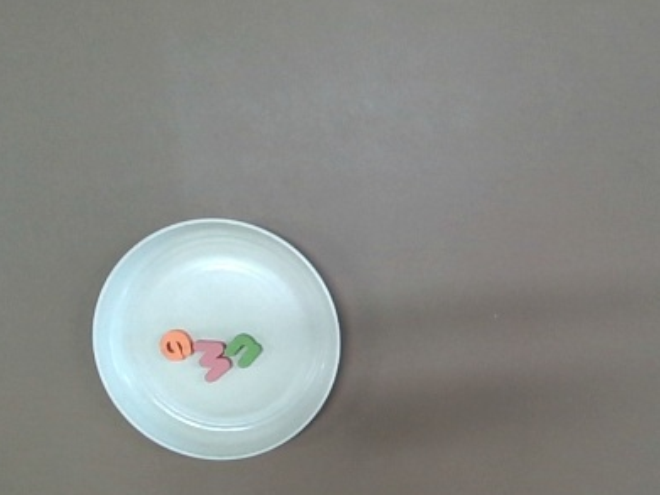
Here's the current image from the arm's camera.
- Please tell me the depth of the surface at (564, 183) as seen from the camera.
- Approximately 0.518 metres.
- Any idea how far the surface at (657, 330) is from the surface at (282, 299)?
- Approximately 0.314 metres.
- Estimate how far from the lens the surface at (43, 355) is.
- Approximately 0.575 metres.
- Compute the depth of the surface at (316, 124) in camera coordinates.
- Approximately 0.536 metres.
- Let me know the depth of the surface at (657, 330).
- Approximately 0.517 metres.
- Distance of the surface at (486, 277) relative to the surface at (564, 183)?
- Approximately 0.099 metres.
- Report the depth value at the surface at (486, 277).
- Approximately 0.530 metres.
- what depth is the surface at (524, 458) at
- Approximately 0.535 metres.
